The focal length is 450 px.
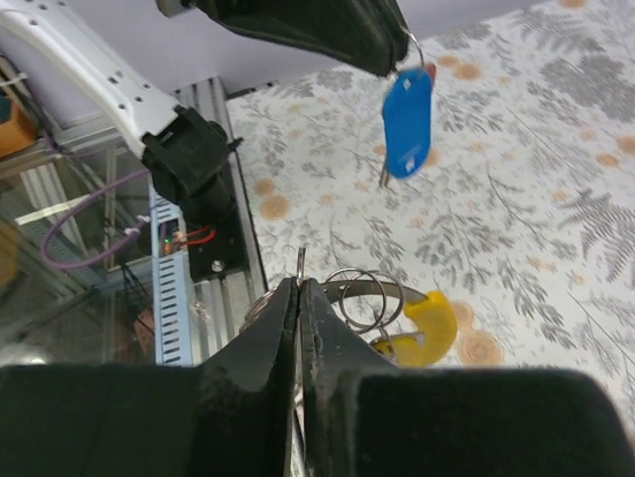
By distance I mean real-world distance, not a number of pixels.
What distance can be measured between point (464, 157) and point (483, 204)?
78 millimetres

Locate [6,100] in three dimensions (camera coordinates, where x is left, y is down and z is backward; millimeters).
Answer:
(525, -232, -731)

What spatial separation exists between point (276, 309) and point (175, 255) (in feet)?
1.551

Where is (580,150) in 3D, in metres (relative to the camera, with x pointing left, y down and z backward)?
(-0.316, -0.106, -0.545)

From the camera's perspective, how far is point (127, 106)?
0.434 m

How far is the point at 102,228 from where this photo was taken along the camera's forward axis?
1.983ft

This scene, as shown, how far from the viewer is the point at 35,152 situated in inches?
28.64

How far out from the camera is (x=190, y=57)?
72.5cm

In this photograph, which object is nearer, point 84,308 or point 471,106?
point 84,308

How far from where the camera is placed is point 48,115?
71.9cm

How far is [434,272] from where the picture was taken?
1.586ft

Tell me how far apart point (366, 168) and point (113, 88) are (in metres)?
0.311

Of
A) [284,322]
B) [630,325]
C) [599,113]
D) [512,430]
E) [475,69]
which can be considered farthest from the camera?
[475,69]

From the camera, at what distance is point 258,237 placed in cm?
54.9

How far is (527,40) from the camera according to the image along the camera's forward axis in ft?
2.237

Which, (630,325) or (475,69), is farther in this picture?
(475,69)

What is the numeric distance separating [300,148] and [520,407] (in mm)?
612

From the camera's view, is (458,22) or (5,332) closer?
(5,332)

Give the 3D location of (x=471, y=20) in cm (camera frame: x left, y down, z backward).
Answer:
(-27.5, -39.1, -80.3)

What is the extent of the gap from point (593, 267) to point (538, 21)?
451mm

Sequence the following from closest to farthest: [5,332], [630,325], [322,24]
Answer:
[322,24], [630,325], [5,332]

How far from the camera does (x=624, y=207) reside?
491mm

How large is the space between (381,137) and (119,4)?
426mm
